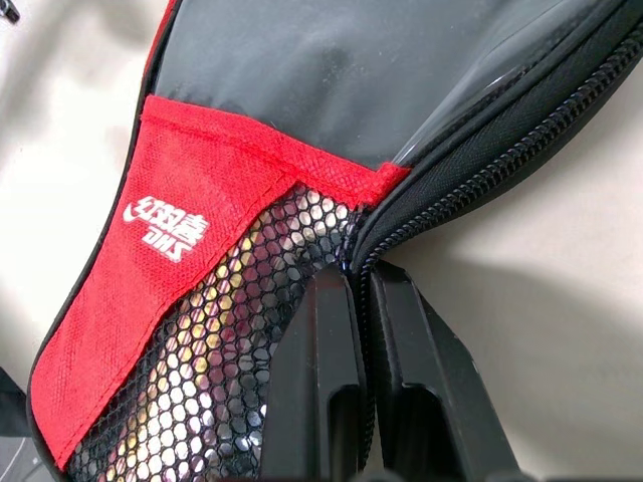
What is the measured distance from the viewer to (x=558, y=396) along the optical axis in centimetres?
8.3

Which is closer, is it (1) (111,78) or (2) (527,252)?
(2) (527,252)

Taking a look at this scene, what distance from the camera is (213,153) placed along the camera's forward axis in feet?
0.404

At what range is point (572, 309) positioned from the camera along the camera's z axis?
8.5cm

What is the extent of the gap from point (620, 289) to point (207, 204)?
10.4cm

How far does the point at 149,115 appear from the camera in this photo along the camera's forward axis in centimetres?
14.6

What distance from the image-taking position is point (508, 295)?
0.090 meters

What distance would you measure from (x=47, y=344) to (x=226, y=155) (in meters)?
0.101

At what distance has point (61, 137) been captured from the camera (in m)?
0.209

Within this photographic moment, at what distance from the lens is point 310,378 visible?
0.200 feet

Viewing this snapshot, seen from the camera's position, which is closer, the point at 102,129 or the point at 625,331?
the point at 625,331

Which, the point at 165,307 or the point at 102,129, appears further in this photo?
the point at 102,129

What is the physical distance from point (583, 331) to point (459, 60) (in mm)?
66

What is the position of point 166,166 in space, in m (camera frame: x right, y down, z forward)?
(-0.050, -0.025, 0.134)

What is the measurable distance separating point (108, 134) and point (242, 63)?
98mm

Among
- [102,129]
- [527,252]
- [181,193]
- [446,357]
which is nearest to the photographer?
[446,357]

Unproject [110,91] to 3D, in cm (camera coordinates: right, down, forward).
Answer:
(-10.4, -7.6, 20.0)

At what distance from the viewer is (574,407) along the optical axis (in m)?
0.082

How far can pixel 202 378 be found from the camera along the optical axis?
101 millimetres

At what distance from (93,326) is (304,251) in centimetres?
8.5

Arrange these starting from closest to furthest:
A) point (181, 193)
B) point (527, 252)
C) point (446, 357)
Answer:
point (446, 357) → point (527, 252) → point (181, 193)

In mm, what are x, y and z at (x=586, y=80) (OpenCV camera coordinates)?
(49, -29, 71)

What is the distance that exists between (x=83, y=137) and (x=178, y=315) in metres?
0.140
